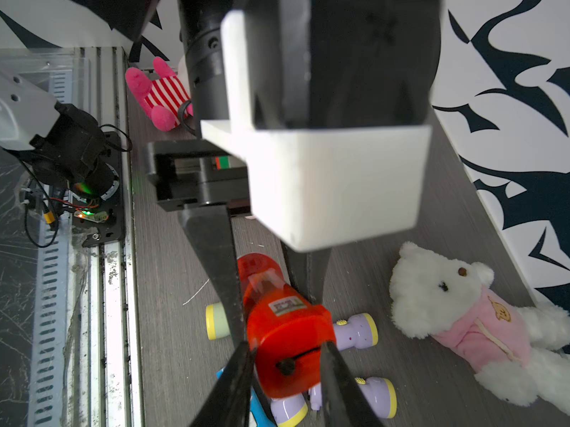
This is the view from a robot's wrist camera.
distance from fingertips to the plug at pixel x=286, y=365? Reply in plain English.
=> Measured from the fingertips, the plug at pixel x=286, y=365 is 0.9 cm away.
